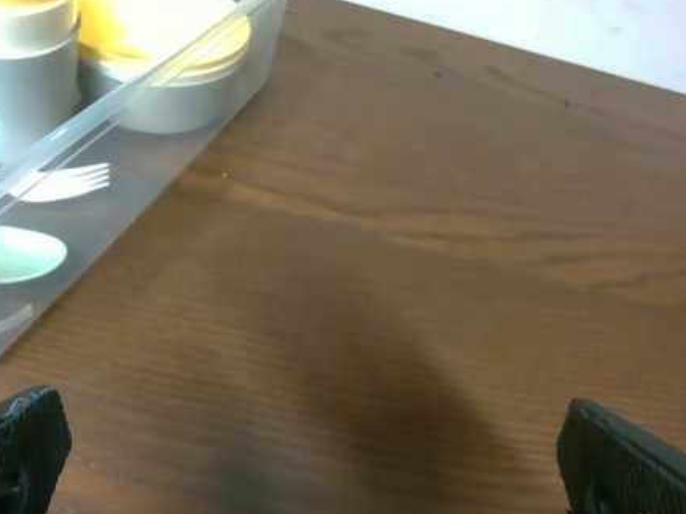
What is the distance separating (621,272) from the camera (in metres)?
0.364

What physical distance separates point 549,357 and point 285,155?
0.689 feet

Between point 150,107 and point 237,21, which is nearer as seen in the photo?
point 150,107

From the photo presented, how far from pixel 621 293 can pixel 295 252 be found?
0.708 feet

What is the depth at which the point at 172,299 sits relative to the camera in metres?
0.258

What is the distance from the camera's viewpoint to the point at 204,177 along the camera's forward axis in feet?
1.061

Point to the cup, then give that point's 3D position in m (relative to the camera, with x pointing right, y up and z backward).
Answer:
[3,64], at (-0.151, 0.086, -0.216)

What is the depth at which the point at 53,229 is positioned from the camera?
205 mm

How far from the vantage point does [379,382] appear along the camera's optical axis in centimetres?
25.8

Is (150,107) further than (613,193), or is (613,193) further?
(613,193)

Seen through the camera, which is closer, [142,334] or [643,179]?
[142,334]

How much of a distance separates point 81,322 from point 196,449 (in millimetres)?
83

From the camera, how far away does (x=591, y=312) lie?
330 millimetres

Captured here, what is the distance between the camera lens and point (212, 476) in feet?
0.684

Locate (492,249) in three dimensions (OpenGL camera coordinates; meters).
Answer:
(0.098, 0.005, -0.347)

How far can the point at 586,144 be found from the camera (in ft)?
1.552

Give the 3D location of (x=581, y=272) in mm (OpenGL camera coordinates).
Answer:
(157, -10, -353)

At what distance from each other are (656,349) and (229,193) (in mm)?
276
